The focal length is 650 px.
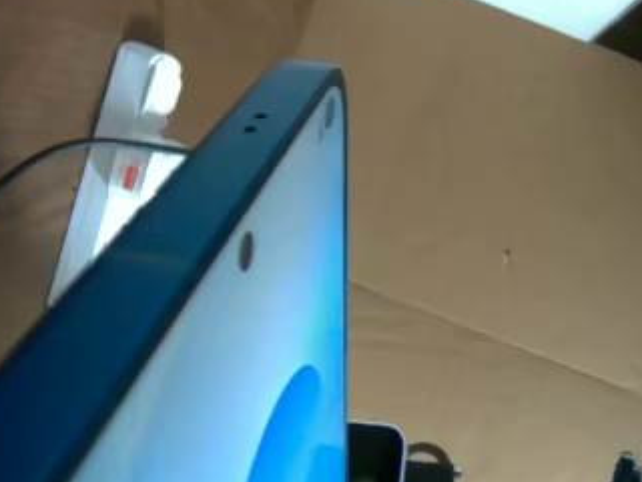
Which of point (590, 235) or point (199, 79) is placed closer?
point (199, 79)

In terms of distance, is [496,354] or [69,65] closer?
[69,65]

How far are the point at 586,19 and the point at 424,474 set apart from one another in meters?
0.700

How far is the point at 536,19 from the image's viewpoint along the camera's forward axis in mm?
812

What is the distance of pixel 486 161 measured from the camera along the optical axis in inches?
33.13

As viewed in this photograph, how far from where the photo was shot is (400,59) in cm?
85.7

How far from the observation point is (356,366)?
35.96 inches

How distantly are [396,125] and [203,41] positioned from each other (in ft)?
1.084

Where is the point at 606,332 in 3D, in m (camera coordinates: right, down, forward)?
(0.382, 0.122, 0.822)

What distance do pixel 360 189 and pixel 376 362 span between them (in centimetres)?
24.0

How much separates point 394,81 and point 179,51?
0.365 m

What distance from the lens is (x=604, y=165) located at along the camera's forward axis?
2.639ft

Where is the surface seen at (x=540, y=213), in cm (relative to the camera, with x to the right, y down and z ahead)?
(28.9, -3.6, 83.0)

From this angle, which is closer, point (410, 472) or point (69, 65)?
point (410, 472)

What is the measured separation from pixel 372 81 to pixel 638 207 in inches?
15.22

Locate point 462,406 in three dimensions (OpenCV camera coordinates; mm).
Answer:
(197, 230, 881)

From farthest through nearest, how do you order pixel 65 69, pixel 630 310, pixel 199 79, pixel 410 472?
pixel 630 310 > pixel 199 79 > pixel 65 69 > pixel 410 472

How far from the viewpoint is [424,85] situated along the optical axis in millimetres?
852

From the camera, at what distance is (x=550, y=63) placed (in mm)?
812

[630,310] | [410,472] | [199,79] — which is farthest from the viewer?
[630,310]

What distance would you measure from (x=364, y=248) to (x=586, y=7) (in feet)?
1.335

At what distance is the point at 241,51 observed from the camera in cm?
70.2

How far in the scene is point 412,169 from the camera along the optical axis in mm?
866
